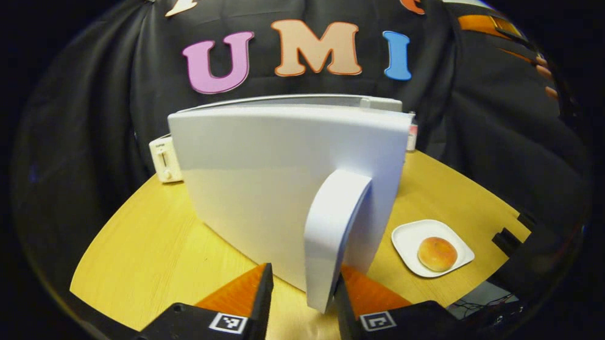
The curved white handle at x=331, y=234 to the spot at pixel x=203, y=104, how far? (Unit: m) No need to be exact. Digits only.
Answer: 0.81
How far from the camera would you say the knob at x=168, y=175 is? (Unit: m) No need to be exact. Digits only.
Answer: 0.52
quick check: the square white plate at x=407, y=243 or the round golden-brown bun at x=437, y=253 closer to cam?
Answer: round golden-brown bun
